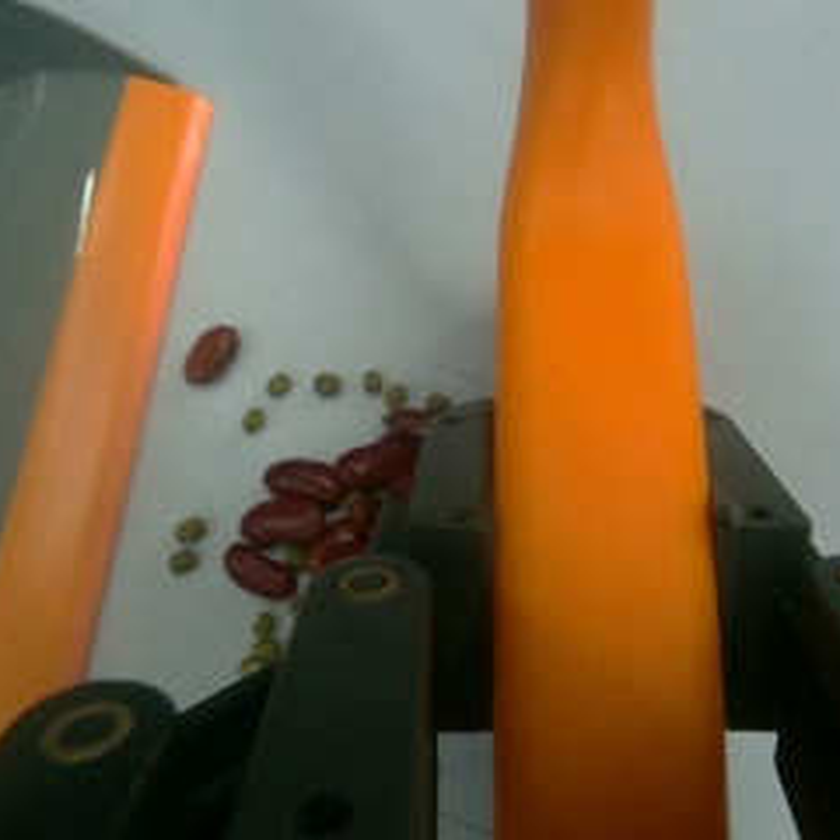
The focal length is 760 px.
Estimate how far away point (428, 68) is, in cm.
17.0
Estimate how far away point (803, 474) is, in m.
0.15
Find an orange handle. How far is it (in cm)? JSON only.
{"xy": [607, 708], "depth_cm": 7.2}
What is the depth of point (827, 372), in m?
0.16
